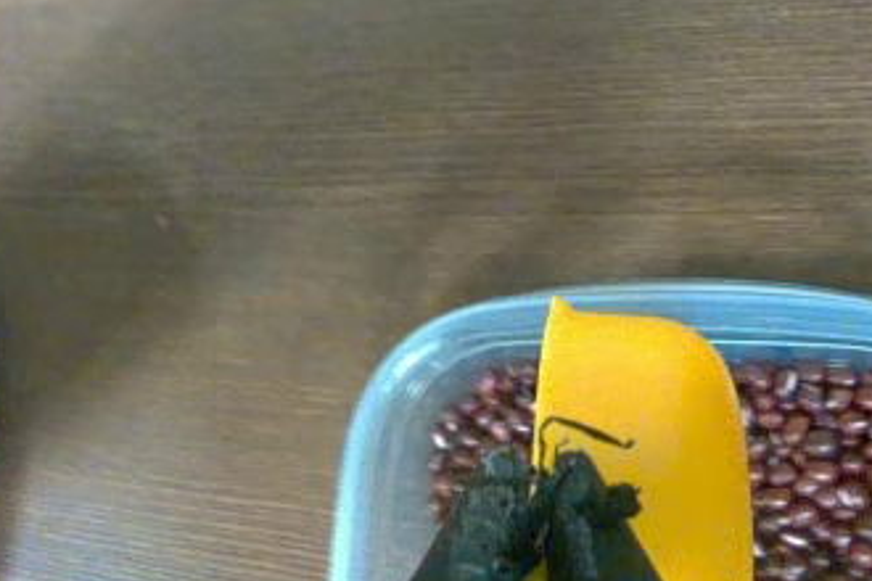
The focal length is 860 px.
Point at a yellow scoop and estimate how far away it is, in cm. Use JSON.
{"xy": [635, 378], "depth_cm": 12.3}
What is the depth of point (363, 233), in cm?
30.9
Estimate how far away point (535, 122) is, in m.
0.30
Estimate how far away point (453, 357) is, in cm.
21.5
